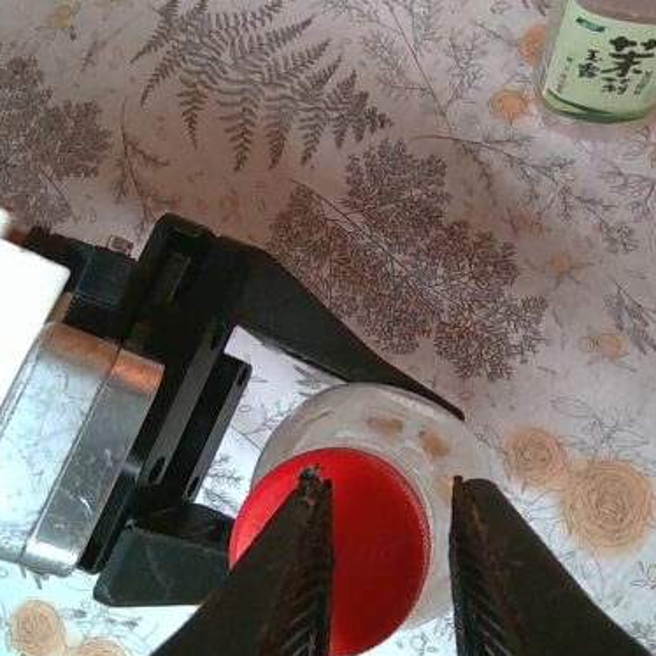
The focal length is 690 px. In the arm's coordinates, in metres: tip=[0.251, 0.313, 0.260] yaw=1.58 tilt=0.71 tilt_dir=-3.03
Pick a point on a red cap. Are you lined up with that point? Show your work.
Red cap: pixel (377, 548)
Where the gripper would land if it went straight down: (396, 513)
Offset right in the image ≈ -0.003 m
Offset up in the image ≈ -0.005 m
Image right, in the arm's axes = (cos(yaw), sin(yaw)) = (cos(1.58), sin(1.58)) = (-0.009, 1.000)
Image up, in the arm's axes = (-sin(yaw), cos(yaw)) = (-1.000, -0.009)
Move = offset right × image right + offset up × image up = -0.003 × (-0.009, 1.000) + (-0.005) × (-1.000, -0.009) = (0.005, -0.003) m
New position = tip + move = (0.251, 0.313) + (0.005, -0.003) = (0.256, 0.310) m
Length of the move = √(0.005² + (-0.003)²) = 0.006 m
Lined up (within 0.02 m)? 0.006 < 0.02, so yes
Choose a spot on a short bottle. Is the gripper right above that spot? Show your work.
Short bottle: pixel (430, 430)
Where the gripper would land if it went straight down: (396, 513)
Offset right in the image ≈ 0.003 m
Offset up in the image ≈ 0.013 m
Image right, in the arm's axes = (cos(yaw), sin(yaw)) = (cos(1.58), sin(1.58)) = (-0.009, 1.000)
Image up, in the arm's axes = (-sin(yaw), cos(yaw)) = (-1.000, -0.009)
Move = offset right × image right + offset up × image up = 0.003 × (-0.009, 1.000) + 0.013 × (-1.000, -0.009) = (-0.013, 0.003) m
New position = tip + move = (0.251, 0.313) + (-0.013, 0.003) = (0.238, 0.316) m
Length of the move = √((-0.013)² + 0.003²) = 0.013 m
Lined up (within 0.02 m)? 0.013 < 0.02, so yes
